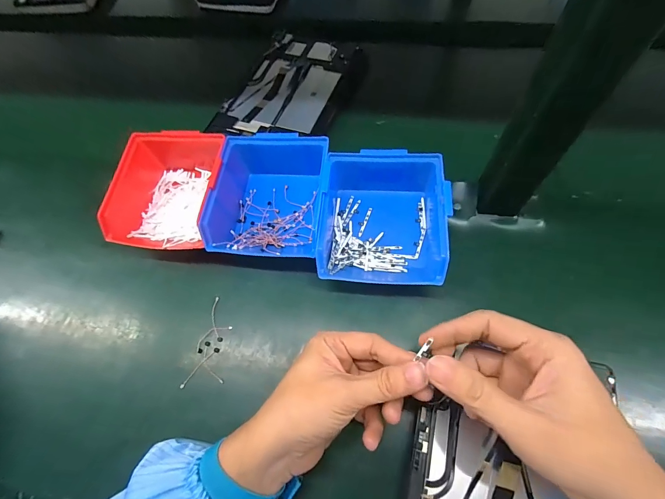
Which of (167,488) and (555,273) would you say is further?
(555,273)

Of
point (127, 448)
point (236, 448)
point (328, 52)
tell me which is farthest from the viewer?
point (328, 52)

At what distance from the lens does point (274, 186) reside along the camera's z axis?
414 millimetres

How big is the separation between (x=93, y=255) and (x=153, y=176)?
0.119m

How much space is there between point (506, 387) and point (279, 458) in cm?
16.8

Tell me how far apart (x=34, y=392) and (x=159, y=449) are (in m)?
0.189

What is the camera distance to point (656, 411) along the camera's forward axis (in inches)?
11.08

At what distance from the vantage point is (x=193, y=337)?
0.343 metres

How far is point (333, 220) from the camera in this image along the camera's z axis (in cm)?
38.4

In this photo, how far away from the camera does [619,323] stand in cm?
32.9

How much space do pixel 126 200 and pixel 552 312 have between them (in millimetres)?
490

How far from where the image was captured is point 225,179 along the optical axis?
366 mm

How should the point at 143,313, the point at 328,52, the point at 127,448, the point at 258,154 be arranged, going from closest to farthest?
the point at 127,448 → the point at 143,313 → the point at 258,154 → the point at 328,52

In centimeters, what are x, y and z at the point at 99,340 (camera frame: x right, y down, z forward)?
(-25.5, 10.0, 35.5)

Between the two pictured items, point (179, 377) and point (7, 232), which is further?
point (7, 232)

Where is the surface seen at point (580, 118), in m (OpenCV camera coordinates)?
(0.187, -0.099, 0.246)

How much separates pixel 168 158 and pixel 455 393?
0.443 m

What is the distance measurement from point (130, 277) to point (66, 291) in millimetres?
80

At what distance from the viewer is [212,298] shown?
36.1 centimetres

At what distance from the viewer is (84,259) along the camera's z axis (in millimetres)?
395

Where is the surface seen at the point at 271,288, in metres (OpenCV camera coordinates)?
(-0.067, 0.042, 0.356)

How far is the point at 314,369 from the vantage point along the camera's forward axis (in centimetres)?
23.7

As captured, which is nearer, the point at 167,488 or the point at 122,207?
the point at 167,488
